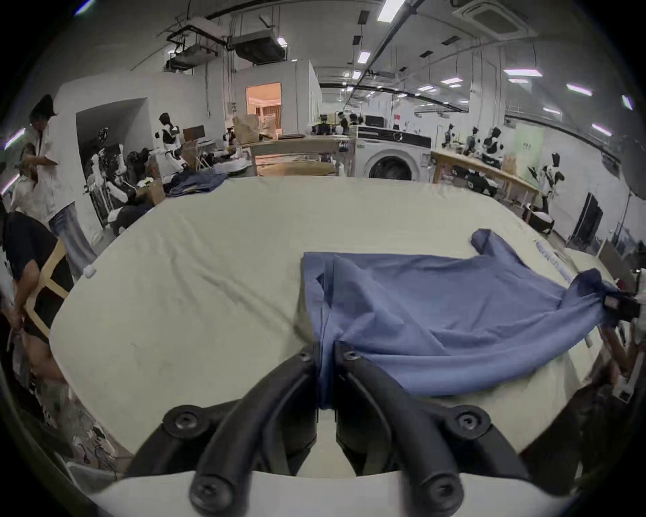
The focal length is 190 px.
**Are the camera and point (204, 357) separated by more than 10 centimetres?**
yes

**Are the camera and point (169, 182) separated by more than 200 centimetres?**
yes

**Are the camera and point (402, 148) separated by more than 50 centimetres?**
yes

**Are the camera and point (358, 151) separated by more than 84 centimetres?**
yes

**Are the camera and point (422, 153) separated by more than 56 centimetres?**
yes

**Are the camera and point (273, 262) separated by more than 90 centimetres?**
no

